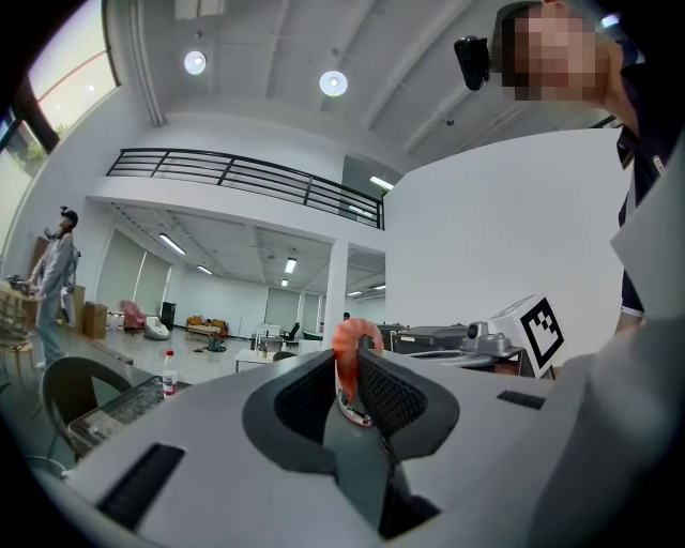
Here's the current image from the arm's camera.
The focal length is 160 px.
Pick the farther one: point (475, 204) or point (262, 319). Point (262, 319)
Please report the distance between the lens and point (406, 160). (in metres) A rough figure will do. 4.1 metres
What is the distance between the camera and point (488, 250)? (in metres) A rough figure will do. 1.3 metres
Which one is more in the foreground, point (219, 324) or point (358, 194)? Point (358, 194)
I want to know how far point (287, 139) is from the camera. (in metres) A rough figure will do. 2.8 metres
